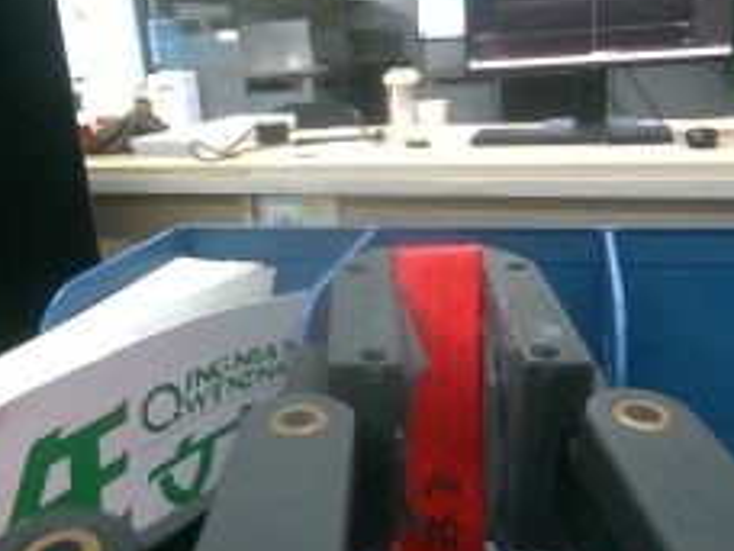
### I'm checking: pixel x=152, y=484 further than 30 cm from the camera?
no

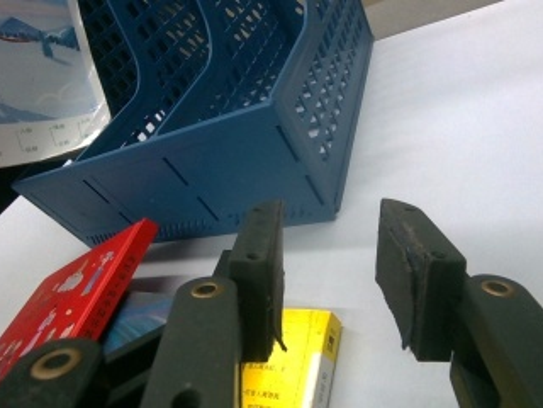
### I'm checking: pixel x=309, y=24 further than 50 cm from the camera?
no

